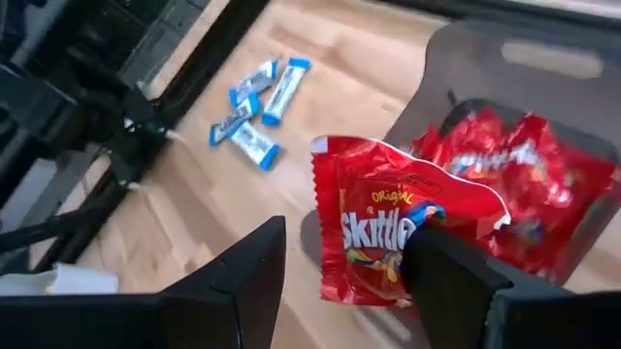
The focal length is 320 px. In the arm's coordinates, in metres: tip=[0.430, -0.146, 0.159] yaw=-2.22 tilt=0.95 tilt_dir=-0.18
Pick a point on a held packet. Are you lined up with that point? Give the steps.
Held packet: at (398, 228)
Spot straight below the gripper: (449, 282)
Gap right in the picture ≈ 0.016 m, ignoring height (the point only appears left of the landing spot because of the viewpoint)
Gap up in the picture ≈ -0.002 m
Picture right, in the arm's axes = (cos(yaw), sin(yaw)) = (cos(-2.22), sin(-2.22)) = (-0.605, -0.797)
Picture up, in the arm's axes = (-sin(yaw), cos(yaw)) = (0.797, -0.605)
Move = gap right × picture right + gap up × picture up = 0.016 × (-0.605, -0.797) + (-0.002) × (0.797, -0.605) = (-0.011, -0.012) m
New position = tip + move = (0.430, -0.146) + (-0.011, -0.012) = (0.419, -0.158) m
Length of the move = √((-0.011)² + (-0.012)²) = 0.016 m
Lined up (within 0.02 m)? 0.016 < 0.02, so yes
